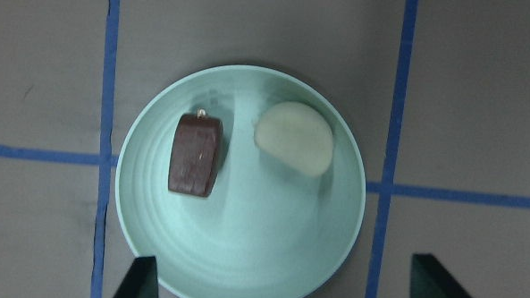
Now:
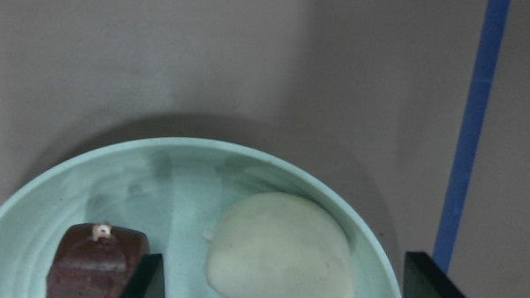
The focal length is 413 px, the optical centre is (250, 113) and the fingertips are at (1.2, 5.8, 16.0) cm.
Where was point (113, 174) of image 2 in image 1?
[203, 93]
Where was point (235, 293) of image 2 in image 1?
[269, 146]
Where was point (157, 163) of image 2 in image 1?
[227, 86]
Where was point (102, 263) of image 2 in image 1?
[201, 127]
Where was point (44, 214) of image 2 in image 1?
[166, 114]
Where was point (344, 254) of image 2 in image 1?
[328, 132]
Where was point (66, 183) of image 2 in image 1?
[179, 95]
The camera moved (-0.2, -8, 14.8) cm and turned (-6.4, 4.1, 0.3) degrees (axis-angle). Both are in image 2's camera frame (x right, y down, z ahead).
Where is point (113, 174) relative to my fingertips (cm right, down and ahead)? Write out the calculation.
Match in image 1: (203, 93)
Lens distortion: small
Without the rotation = (203, 93) rotated by (6.4, -4.1, -0.3) degrees = (172, 46)
Parallax in y = 46 - 174 = -128 px
Pixels from centre = 46 - 113 = -67 px
Depth = (focal length * move down - pixels from centre * move ahead) / parallax = (413 * (-8) - (-67) * 14.8) / (-128) = (-3304 - (-991.6)) / (-128) = -2312.4 / (-128) = 18.1 cm
Right of the camera = (x - centre x) * depth / focal length = (113 - 250) * 18.1 / 413 = -6.0 cm
Down from the camera = (y - centre y) * depth / focal length = (174 - 113) * 18.1 / 413 = 2.7 cm
Offset = (right, down, depth) - fingertips = (-6.0, 2.7, 18.1) - (1.2, 5.8, 16.0) = (-7.2, -3.1, 2.1) cm
If I closed now, would that point be between the fingertips? no
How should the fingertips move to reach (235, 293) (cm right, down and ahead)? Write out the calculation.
Match in image 1: (269, 146)
Lens distortion: small
Without the rotation = (269, 146) rotated by (6.4, -4.1, -0.3) degrees = (239, 100)
Parallax in y = 100 - 293 = -193 px
Pixels from centre = 100 - 113 = -13 px
Depth = (focal length * move down - pixels from centre * move ahead) / parallax = (413 * (-8) - (-13) * 14.8) / (-193) = (-3304 - (-192.4)) / (-193) = -3111.6 / (-193) = 16.1 cm
Right of the camera = (x - centre x) * depth / focal length = (235 - 250) * 16.1 / 413 = -0.6 cm
Down from the camera = (y - centre y) * depth / focal length = (293 - 113) * 16.1 / 413 = 7.0 cm
Offset = (right, down, depth) - fingertips = (-0.6, 7.0, 16.1) - (1.2, 5.8, 16.0) = (-1.8, 1.2, 0.1) cm
If I closed now, would that point be between the fingertips? maybe
